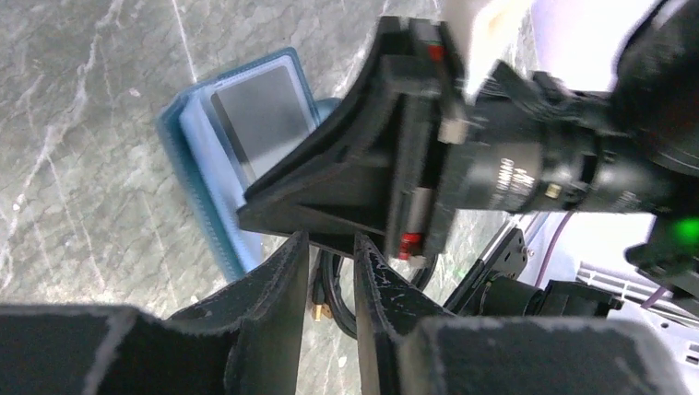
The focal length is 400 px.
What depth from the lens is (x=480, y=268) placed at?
0.496 m

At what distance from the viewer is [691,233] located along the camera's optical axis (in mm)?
163

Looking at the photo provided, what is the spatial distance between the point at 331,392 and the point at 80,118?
11.54 inches

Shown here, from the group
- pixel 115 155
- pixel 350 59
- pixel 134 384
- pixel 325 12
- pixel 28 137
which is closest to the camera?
pixel 134 384

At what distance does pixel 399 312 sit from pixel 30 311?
58mm

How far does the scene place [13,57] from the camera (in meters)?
0.178

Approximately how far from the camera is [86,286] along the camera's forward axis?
21.4 centimetres

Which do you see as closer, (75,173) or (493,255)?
(75,173)

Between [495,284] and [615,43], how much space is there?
12.93 inches

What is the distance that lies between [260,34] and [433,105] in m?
0.165

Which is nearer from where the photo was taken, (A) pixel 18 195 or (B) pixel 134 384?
(B) pixel 134 384

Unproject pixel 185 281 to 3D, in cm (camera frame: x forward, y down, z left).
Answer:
(25.1, 5.3, 10.3)

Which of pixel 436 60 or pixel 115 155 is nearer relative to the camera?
pixel 436 60

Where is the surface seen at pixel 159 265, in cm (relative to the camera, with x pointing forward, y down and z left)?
(23.8, 4.1, 11.4)

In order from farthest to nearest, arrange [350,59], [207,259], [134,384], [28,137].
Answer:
[350,59]
[207,259]
[28,137]
[134,384]

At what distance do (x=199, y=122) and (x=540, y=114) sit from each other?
0.584 feet

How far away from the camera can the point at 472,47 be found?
0.129 metres

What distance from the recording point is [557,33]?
50.6cm

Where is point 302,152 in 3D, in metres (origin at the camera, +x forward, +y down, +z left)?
(0.194, -0.022, 0.023)

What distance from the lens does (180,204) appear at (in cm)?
24.0

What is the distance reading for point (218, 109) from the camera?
0.781 ft

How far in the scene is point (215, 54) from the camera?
0.239 metres

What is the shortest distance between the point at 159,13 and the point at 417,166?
0.555 feet
